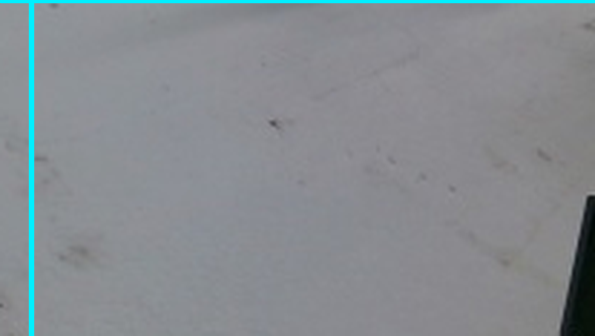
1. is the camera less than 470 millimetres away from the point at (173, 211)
Yes.
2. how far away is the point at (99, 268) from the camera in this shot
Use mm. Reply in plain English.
It's 211 millimetres away.
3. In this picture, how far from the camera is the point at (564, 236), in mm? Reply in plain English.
Depth: 299 millimetres.
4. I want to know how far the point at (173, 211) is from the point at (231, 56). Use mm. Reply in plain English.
The distance is about 138 millimetres.
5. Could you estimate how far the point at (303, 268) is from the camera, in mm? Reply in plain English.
Roughly 239 millimetres from the viewpoint.
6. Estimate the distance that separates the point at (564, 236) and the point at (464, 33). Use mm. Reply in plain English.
approx 208 millimetres
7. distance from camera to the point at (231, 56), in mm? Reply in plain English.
Roughly 355 millimetres from the viewpoint.
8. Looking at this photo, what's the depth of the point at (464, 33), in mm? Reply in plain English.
464 millimetres, roughly.
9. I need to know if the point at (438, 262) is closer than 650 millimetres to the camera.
Yes.
